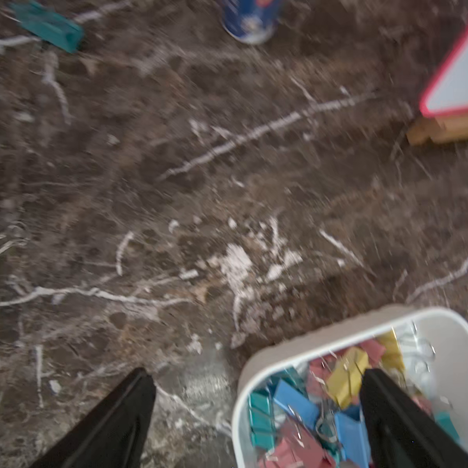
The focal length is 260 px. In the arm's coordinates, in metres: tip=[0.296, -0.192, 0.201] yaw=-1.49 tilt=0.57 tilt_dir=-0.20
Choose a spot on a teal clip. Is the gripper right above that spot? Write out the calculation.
Teal clip: pixel (49, 25)
Going straight down, the gripper lands at: (226, 298)
Offset right in the image ≈ -0.170 m
Offset up in the image ≈ 0.247 m
Image right, in the arm's axes = (cos(yaw), sin(yaw)) = (cos(-1.49), sin(-1.49)) = (0.081, -0.997)
Image up, in the arm's axes = (-sin(yaw), cos(yaw)) = (0.997, 0.081)
Move = offset right × image right + offset up × image up = -0.170 × (0.081, -0.997) + 0.247 × (0.997, 0.081) = (0.232, 0.189) m
New position = tip + move = (0.296, -0.192) + (0.232, 0.189) = (0.528, -0.003) m
Distance to move = √(0.232² + 0.189²) = 0.299 m
Lined up (within 0.02 m)? 0.299 ≥ 0.02, so no
